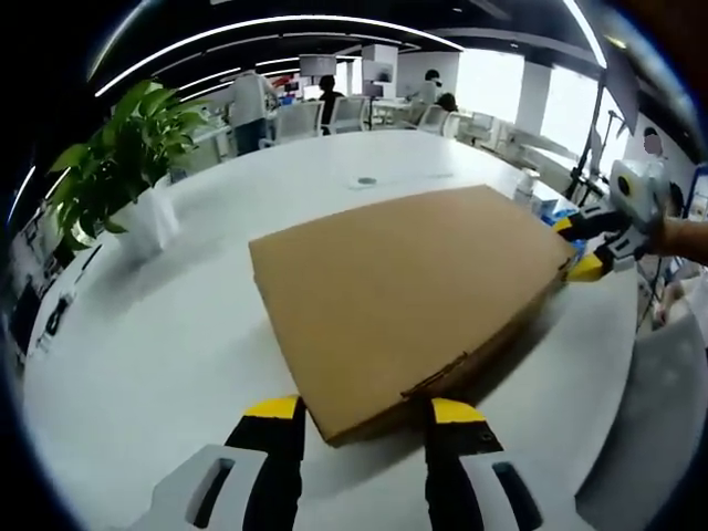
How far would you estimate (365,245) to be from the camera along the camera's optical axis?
0.156 metres

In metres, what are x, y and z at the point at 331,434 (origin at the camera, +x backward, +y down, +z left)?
(-0.081, 0.058, 0.014)

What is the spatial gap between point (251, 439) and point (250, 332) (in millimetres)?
174

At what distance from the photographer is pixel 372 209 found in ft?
0.616

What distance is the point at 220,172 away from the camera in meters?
0.598

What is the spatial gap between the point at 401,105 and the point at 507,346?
149.29 inches

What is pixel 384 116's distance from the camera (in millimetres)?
3135

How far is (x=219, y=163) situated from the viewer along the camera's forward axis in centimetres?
228.8

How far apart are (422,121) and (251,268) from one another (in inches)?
105.83

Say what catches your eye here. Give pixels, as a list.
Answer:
- smooth round white table [155,333]

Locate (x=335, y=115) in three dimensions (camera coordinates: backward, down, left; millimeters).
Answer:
(-1903, -1797, 316)

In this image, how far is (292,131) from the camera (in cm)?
165.1

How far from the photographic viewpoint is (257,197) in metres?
0.429

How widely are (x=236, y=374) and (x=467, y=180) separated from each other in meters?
0.616

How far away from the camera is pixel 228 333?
21.7 cm

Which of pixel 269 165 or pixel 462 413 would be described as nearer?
pixel 462 413

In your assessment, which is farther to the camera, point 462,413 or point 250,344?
point 250,344

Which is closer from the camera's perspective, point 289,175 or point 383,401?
point 383,401
